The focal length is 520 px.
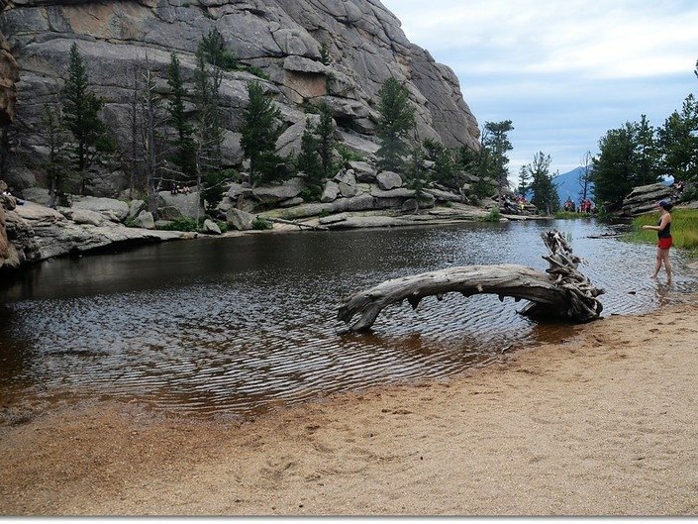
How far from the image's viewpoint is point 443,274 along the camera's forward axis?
37.8 feet

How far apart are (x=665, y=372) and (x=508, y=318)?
5.38 metres

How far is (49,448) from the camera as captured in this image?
20.9 feet

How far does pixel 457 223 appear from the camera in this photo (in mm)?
51895

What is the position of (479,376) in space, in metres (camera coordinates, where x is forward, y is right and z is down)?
(8.19, 2.08, 1.82)

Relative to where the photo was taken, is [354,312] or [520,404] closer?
[520,404]

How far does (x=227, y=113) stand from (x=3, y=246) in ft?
164

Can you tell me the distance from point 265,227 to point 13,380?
37.6 m

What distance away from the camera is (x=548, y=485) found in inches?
161

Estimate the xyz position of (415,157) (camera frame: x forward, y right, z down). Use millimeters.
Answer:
(57792, 7428, -11612)

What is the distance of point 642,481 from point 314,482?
110 inches

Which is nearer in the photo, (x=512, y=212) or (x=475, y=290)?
(x=475, y=290)

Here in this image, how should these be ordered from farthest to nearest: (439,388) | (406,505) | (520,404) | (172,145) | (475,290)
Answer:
(172,145)
(475,290)
(439,388)
(520,404)
(406,505)

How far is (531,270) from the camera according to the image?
39.1 ft

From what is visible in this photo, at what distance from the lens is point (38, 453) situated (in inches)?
246

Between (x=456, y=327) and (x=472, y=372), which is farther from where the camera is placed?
(x=456, y=327)

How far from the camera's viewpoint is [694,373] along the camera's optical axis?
21.8ft

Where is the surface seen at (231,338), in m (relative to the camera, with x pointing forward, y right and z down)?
(11.75, -2.64, 1.71)

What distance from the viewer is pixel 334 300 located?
15.3m

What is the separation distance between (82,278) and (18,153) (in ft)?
131

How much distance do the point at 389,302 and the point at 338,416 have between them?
479cm

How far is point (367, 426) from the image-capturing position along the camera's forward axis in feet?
21.0

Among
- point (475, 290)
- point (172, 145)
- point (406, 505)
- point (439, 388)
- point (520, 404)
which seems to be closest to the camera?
point (406, 505)
